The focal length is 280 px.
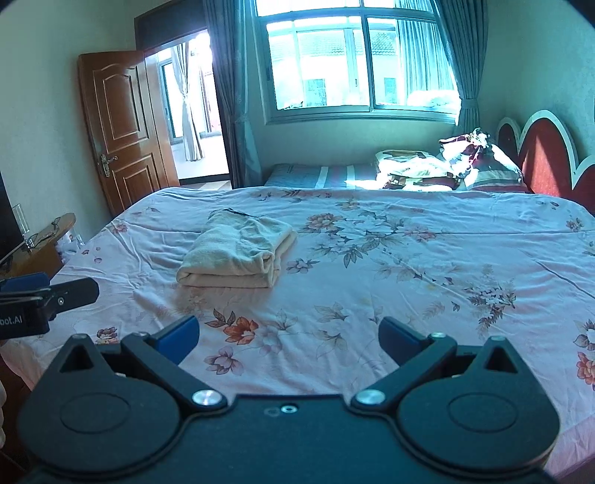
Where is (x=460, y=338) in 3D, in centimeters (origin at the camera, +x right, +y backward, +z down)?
(26.5, -36.3, 13.3)

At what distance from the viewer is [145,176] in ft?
7.62

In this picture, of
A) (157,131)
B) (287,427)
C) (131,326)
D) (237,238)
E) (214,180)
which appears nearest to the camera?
(287,427)

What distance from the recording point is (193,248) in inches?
24.03

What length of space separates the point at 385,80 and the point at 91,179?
264.1cm

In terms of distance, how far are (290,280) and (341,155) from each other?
1.95 metres

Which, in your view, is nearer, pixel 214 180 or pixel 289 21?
pixel 289 21

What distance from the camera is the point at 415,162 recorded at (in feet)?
5.61

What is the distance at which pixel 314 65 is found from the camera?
2003 mm

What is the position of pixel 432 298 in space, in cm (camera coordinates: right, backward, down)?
(24.9, -44.2, 8.0)

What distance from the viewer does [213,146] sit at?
12.804 ft

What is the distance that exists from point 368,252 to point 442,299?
205mm

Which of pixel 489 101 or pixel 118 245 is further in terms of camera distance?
pixel 489 101

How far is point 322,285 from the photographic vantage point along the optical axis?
0.53 m

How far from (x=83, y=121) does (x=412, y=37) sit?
2.87 meters

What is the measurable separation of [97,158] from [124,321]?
2.08 m

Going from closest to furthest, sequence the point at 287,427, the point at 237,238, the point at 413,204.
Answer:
the point at 287,427, the point at 237,238, the point at 413,204

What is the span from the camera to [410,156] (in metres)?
1.88

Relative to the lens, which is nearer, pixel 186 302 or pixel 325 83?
pixel 186 302

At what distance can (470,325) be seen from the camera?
38.0cm

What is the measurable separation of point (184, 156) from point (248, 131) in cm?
233.9

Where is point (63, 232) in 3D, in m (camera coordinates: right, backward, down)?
(-1.475, -1.333, -0.136)

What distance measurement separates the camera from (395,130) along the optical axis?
80.51 inches
